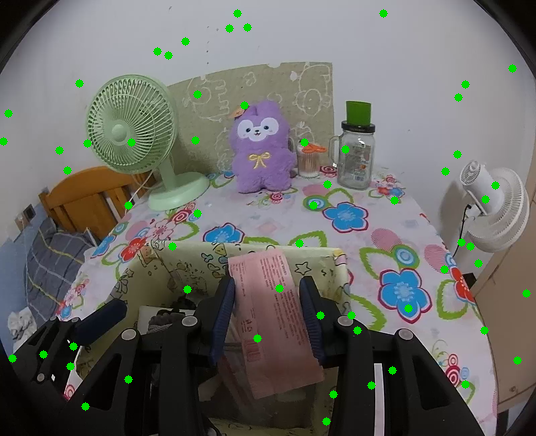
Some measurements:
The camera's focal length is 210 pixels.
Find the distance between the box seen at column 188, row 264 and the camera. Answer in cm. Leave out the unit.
19.8
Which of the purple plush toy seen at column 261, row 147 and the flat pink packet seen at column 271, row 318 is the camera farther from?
purple plush toy
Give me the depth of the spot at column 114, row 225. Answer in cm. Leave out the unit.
74.2
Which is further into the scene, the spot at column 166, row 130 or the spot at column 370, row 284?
spot at column 166, row 130
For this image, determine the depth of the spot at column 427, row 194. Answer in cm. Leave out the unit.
54.4
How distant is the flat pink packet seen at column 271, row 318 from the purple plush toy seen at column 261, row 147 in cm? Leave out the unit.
37.7
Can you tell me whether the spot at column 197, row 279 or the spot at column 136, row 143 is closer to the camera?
spot at column 197, row 279
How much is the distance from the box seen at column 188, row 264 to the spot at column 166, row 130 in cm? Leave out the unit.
28.4
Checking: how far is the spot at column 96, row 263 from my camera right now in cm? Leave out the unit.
33.0
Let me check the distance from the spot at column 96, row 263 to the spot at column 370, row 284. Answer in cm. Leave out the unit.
51.2
